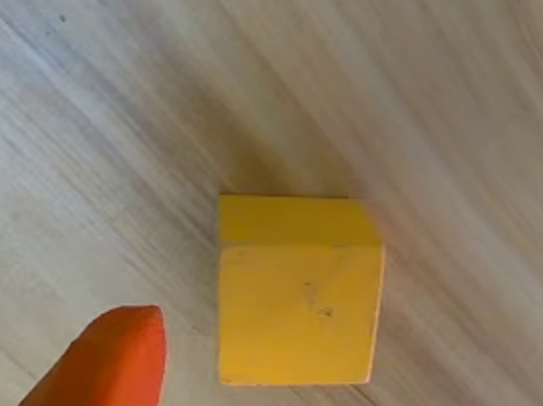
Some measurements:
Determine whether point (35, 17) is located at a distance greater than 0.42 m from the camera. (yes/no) No.
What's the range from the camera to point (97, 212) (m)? 0.222 m.
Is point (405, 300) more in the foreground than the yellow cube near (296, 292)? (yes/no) No.
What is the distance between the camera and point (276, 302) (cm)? 19.2 cm.
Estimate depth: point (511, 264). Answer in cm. 23.8 cm.
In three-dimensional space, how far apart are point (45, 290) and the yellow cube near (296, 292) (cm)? 7.9 cm.
